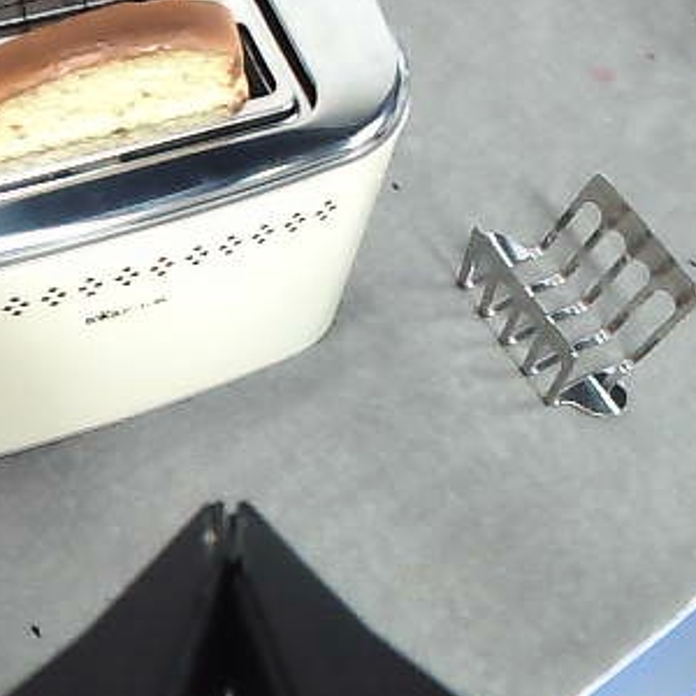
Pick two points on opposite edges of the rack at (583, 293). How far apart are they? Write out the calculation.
True size ≈ 8.9 cm
Edge pixels: (514, 354), (643, 221)
Apparent size = √((643 - 514)² + (354 - 221)²) = 185 px
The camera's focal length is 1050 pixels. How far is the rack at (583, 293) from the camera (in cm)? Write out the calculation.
Distance = focal length × true size / apparent size = 1050 × 8.9 / 185 = 50.5 cm
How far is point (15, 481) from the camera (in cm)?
48.2
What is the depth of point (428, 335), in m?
0.54
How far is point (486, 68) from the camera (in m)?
0.62
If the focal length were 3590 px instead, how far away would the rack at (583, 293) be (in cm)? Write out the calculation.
Distance = focal length × true size / apparent size = 3590 × 8.9 / 185 = 172.7 cm
